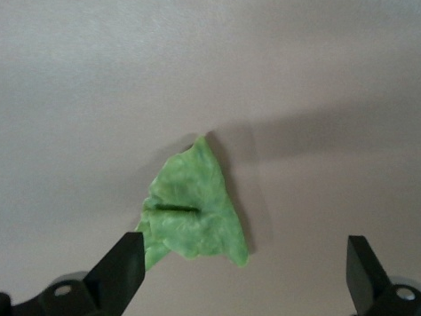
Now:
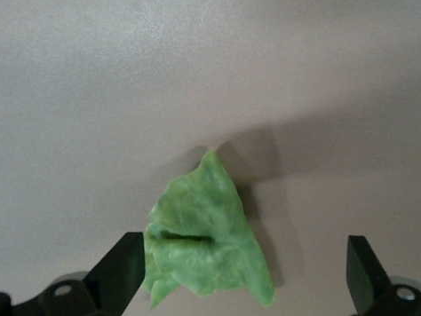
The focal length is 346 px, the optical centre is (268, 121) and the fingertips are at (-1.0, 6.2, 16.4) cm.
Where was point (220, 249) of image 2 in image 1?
[206, 216]
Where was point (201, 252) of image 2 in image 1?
[189, 219]
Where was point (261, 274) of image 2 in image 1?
[238, 239]
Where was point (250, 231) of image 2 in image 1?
[230, 202]
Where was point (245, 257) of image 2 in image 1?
[225, 224]
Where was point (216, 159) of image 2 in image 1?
[205, 142]
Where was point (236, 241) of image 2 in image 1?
[218, 210]
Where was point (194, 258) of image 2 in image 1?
[184, 225]
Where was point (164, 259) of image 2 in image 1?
[159, 226]
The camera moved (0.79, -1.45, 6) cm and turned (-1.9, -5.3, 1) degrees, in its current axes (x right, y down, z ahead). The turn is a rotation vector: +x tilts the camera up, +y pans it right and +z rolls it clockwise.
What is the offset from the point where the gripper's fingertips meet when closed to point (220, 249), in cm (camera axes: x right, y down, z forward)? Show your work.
Same point in image 1: (206, 216)
Lens distortion: small
Corrected for the turn = (206, 216) rotated by (1.9, 5.3, -1) degrees = (240, 203)
Parallax in y = 203 − 249 = -46 px
Pixels from centre = 203 − 121 = 82 px
Depth = (focal length × move down − pixels from centre × move ahead) ÷ parallax = (346 × (-1.45) − 82 × 6) ÷ (-46) = (-501.7 − 492) ÷ (-46) = -993.7 ÷ (-46) = 21.6 cm
Right of the camera = (x − centre x) × depth ÷ focal length = (220 − 268) × 21.6 ÷ 346 = -3.0 cm
Down from the camera = (y − centre y) × depth ÷ focal length = (249 − 121) × 21.6 ÷ 346 = 8.0 cm
From the fingertips = (right, down, depth) − fingertips = (-3.0, 8.0, 21.6) − (-1.0, 6.2, 16.4) = (-2.0, 1.8, 5.2) cm
Between the fingers? no
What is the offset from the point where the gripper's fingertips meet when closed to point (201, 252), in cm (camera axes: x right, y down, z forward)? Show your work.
Same point in image 1: (189, 219)
Lens distortion: small
Corrected for the turn = (189, 219) rotated by (1.9, 5.3, -1) degrees = (224, 206)
Parallax in y = 206 − 252 = -46 px
Pixels from centre = 206 − 121 = 85 px
Depth = (focal length × move down − pixels from centre × move ahead) ÷ parallax = (346 × (-1.45) − 85 × 6) ÷ (-46) = (-501.7 − 510) ÷ (-46) = -1011.7 ÷ (-46) = 22.0 cm
Right of the camera = (x − centre x) × depth ÷ focal length = (201 − 268) × 22.0 ÷ 346 = -4.3 cm
Down from the camera = (y − centre y) × depth ÷ focal length = (252 − 121) × 22.0 ÷ 346 = 8.3 cm
From the fingertips = (right, down, depth) − fingertips = (-4.3, 8.3, 22.0) − (-1.0, 6.2, 16.4) = (-3.3, 2.1, 5.6) cm
Between the fingers? no
